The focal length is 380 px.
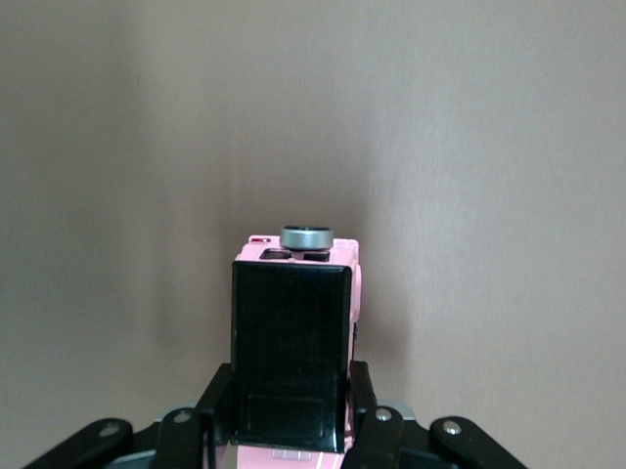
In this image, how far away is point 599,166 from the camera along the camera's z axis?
0.538 ft

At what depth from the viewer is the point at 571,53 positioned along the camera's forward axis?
0.528ft

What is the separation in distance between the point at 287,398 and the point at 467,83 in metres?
0.15

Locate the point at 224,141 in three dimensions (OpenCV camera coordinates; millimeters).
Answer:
(-43, -46, 177)

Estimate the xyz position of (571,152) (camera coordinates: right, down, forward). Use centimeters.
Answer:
(11.2, -3.8, 16.5)

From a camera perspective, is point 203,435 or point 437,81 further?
point 437,81

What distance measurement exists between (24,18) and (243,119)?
0.12 m

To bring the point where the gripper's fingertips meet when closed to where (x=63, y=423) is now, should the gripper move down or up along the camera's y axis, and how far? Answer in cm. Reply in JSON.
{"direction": "down", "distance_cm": 3.5}

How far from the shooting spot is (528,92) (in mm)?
164

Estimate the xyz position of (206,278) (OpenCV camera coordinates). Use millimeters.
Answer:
(-53, 20, 184)

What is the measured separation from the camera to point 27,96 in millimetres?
184

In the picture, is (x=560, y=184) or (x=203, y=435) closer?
(x=203, y=435)

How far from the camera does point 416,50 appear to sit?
0.17 m

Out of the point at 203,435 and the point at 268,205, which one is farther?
the point at 268,205

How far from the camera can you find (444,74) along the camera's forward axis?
0.546 ft

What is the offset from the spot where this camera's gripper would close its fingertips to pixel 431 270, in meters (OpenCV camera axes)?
(0.064, -0.048, 0.010)

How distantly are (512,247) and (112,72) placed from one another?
0.667 feet

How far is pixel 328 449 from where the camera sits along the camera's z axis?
0.13 metres

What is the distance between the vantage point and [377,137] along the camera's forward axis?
17.1 centimetres

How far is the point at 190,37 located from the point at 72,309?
0.479ft

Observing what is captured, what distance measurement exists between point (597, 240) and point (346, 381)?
0.13 m

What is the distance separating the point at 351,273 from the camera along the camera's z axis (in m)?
0.13

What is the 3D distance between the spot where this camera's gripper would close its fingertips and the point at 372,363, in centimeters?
4.1

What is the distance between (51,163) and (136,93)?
56 mm

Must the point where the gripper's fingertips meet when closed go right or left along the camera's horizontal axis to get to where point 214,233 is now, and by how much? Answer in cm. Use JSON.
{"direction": "left", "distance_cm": 3.8}
